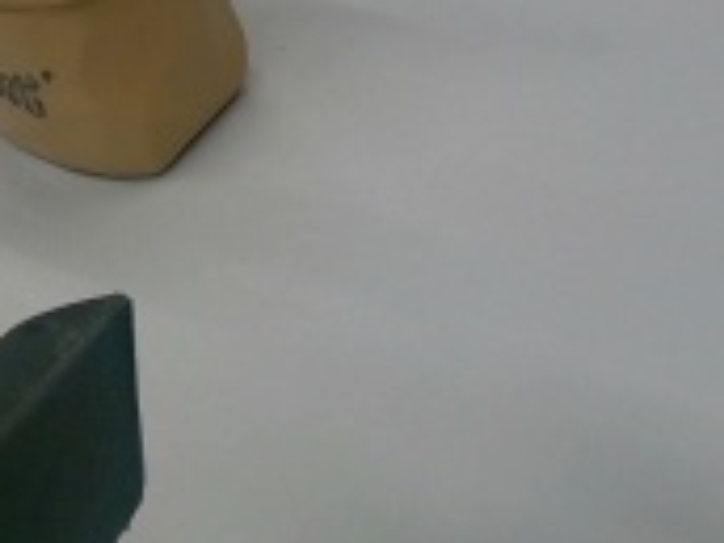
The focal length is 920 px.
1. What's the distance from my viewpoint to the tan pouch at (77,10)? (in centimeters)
21.8
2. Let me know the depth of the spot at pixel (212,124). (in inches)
10.8
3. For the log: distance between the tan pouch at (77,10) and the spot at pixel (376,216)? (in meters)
0.088
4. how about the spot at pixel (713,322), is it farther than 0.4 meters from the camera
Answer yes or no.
no
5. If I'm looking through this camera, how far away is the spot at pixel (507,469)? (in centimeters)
19.0
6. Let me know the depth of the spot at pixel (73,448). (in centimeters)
8.2
